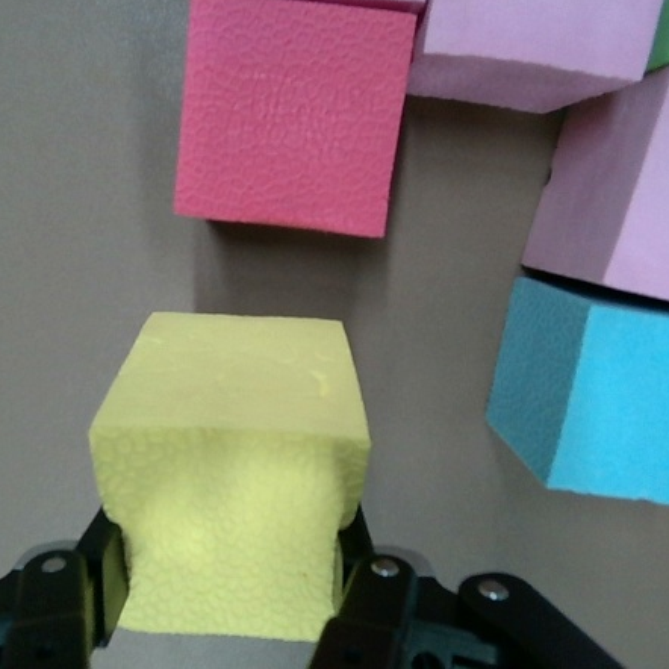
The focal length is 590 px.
If the arm slides the pink cube at [536, 26] to the left in the image, does that move it toward or away from the yellow block at [230, 442]? toward
Which side of the pink cube at [536, 26] is the pink block at [294, 82] on, right or left? left
Would sliding the yellow block at [230, 442] a little rightward in the image bring it nearer to the light blue block at [621, 397]? yes
After rotating the picture a whole turn, is the pink block at [294, 82] on the left or right of the light blue block at [621, 397]? left
